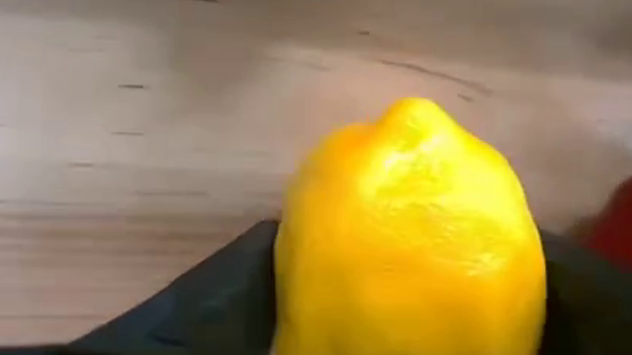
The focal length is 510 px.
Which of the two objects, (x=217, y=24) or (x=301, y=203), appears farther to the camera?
(x=217, y=24)

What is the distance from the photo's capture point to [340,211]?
0.241 ft

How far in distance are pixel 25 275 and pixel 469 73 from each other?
0.103 meters

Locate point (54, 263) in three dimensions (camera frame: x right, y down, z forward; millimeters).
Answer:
(-54, 18, 111)

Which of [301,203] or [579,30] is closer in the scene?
[301,203]

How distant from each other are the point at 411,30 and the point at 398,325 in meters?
0.063

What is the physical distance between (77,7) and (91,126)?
23 mm

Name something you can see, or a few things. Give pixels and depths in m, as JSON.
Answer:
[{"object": "yellow lemon", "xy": [411, 283], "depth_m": 0.072}]

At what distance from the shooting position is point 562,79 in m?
0.114

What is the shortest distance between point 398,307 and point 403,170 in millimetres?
19

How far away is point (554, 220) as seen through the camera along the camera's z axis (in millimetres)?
123

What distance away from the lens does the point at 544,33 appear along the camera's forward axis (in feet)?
0.362

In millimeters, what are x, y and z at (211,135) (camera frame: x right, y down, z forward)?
(-21, -9, 108)

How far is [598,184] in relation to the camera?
12.2 centimetres

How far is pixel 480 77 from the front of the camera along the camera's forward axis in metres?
0.111

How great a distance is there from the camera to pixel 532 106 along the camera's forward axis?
0.115 meters

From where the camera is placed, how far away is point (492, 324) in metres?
0.072

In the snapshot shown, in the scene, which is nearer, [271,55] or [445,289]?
[445,289]
